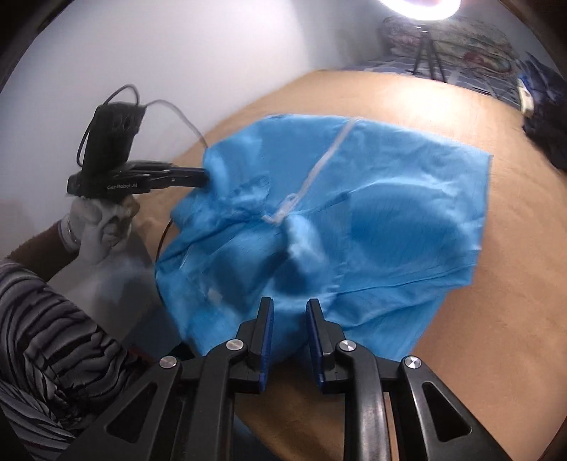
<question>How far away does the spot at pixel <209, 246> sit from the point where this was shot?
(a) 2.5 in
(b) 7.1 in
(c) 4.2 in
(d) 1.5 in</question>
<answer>(b) 7.1 in</answer>
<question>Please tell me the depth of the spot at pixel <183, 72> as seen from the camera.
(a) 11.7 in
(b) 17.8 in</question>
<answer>(a) 11.7 in</answer>
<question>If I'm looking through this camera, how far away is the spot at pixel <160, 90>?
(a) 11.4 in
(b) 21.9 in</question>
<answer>(a) 11.4 in</answer>
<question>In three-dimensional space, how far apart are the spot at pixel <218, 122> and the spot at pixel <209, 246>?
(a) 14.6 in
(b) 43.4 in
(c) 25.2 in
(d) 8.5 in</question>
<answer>(a) 14.6 in</answer>
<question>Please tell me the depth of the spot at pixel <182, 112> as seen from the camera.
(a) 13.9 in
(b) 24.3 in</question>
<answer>(a) 13.9 in</answer>
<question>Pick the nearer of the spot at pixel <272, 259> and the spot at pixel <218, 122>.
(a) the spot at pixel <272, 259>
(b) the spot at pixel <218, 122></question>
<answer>(a) the spot at pixel <272, 259></answer>
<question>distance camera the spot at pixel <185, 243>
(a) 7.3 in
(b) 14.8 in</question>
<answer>(a) 7.3 in</answer>
